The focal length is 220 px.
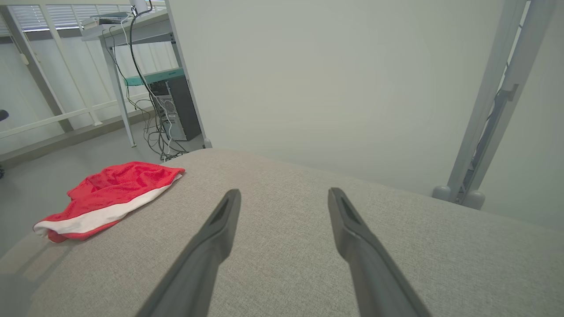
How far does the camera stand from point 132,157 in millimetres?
1513

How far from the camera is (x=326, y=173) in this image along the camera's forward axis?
445mm

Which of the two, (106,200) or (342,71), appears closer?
(106,200)

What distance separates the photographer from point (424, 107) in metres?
0.516

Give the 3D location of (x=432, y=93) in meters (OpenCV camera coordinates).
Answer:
(0.346, -0.191, 0.493)

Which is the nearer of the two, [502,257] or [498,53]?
[502,257]

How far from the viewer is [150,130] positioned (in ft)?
6.463

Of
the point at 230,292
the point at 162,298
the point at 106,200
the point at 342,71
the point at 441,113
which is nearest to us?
the point at 162,298

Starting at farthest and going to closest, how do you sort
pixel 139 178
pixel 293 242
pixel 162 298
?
pixel 139 178 > pixel 293 242 > pixel 162 298

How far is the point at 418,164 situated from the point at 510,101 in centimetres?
22.1

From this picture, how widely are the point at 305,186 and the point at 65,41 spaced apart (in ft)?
7.191

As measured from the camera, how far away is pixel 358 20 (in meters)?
0.506

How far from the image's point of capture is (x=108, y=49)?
3.927ft

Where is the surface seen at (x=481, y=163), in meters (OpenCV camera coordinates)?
(0.478, -0.031, 0.508)

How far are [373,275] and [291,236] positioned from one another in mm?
229

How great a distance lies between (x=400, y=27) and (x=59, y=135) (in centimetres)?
239.4

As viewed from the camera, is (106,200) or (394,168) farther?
(394,168)

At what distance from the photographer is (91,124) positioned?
6.201 feet

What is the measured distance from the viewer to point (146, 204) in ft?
1.278

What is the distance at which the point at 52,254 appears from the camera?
0.319m

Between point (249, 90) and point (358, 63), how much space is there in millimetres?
383

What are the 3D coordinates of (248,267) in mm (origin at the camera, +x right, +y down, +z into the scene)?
(-39, 107, 254)

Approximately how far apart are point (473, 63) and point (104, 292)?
0.733 metres
